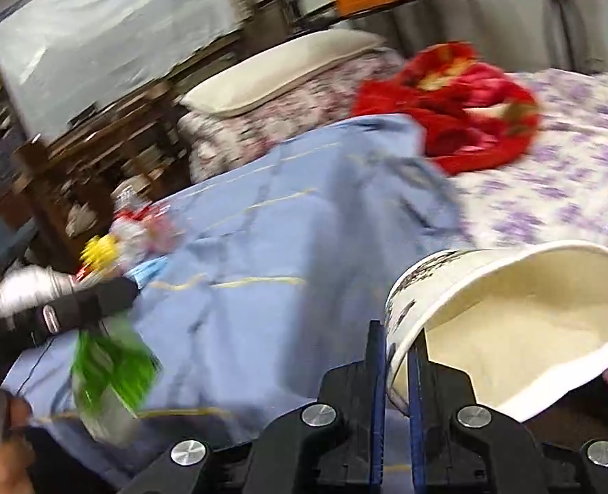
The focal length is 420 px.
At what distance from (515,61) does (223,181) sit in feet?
3.908

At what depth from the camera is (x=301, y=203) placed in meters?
0.470

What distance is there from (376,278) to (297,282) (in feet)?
0.623

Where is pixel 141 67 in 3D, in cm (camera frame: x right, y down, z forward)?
(-137.9, -139.6, 301.1)

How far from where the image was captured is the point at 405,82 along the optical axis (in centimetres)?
114.4

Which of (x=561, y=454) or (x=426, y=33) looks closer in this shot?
(x=561, y=454)

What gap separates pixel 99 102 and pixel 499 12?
2920 mm

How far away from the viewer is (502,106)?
83.2cm

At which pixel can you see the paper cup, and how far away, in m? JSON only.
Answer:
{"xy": [518, 324], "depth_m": 0.145}

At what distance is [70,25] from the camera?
103.94 inches

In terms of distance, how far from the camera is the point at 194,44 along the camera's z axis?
123.38 inches

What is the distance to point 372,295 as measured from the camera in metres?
0.486

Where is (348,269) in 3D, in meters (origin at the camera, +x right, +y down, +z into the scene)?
(0.046, 0.023, 0.440)

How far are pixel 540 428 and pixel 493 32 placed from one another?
4.350ft

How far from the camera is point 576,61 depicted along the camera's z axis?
3.234 feet

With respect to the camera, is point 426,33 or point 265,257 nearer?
point 265,257

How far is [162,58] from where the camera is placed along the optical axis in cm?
306.6

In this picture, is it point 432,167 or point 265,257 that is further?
point 432,167
